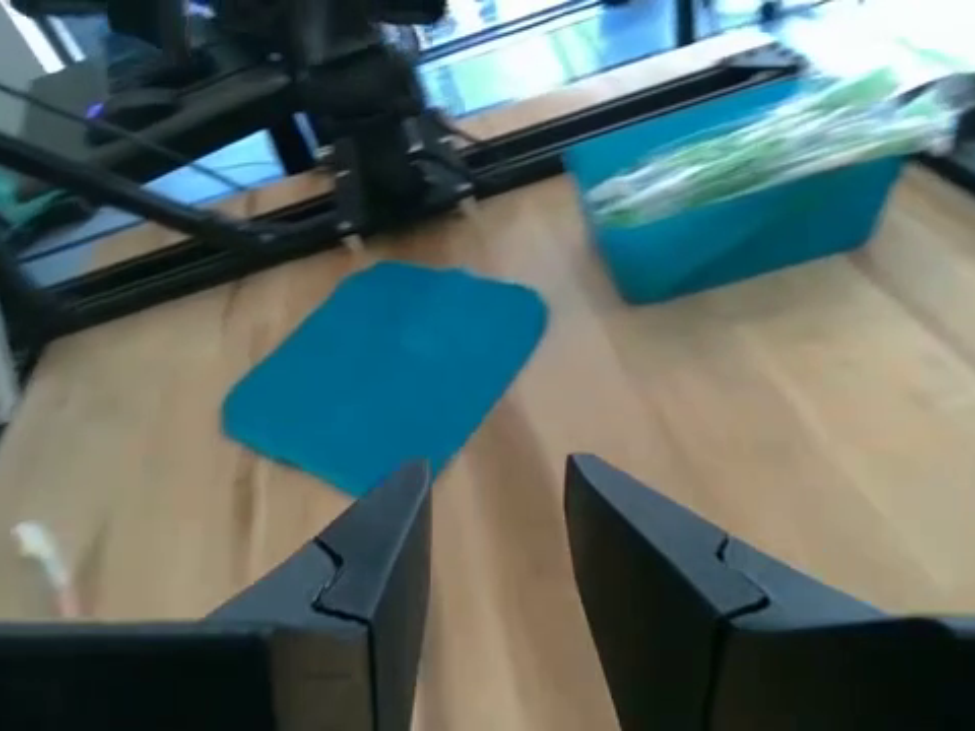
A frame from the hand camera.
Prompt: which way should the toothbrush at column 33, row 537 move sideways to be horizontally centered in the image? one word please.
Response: right

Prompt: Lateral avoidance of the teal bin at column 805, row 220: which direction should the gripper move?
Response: left

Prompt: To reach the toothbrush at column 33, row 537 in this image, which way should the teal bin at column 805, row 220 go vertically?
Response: down

